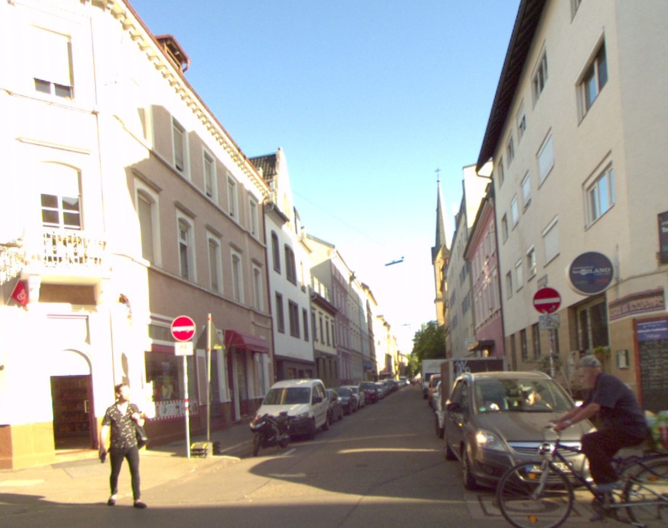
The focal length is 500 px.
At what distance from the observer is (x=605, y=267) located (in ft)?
38.3

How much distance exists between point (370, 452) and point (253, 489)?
3.39m

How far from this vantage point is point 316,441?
14344mm

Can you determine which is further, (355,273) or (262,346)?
(355,273)

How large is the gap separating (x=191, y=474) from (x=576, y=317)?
1203 cm

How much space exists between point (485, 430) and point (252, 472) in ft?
17.8

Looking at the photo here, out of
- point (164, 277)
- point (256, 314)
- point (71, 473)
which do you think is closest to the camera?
point (71, 473)

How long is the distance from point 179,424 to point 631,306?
12.3 metres

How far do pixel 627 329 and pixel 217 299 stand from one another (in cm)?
1340

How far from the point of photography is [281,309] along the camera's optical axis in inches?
1120

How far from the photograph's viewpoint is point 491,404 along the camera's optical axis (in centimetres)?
794

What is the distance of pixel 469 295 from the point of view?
45.1 metres

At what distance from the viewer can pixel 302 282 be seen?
33918 mm

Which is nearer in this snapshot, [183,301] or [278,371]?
[183,301]

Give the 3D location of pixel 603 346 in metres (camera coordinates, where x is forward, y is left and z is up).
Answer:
(15.06, -8.10, -2.47)

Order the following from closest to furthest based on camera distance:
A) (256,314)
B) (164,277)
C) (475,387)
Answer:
(475,387) < (164,277) < (256,314)

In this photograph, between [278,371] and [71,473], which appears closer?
[71,473]

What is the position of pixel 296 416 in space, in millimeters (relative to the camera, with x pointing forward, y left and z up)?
(13889, 1103, -4339)

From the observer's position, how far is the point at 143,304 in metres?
13.8

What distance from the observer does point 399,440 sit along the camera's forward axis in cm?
1217

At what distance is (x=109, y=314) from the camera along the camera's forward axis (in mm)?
12446

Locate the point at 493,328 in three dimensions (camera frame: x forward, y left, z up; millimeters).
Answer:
(30628, -9710, -3973)

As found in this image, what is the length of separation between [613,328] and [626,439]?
8830 millimetres
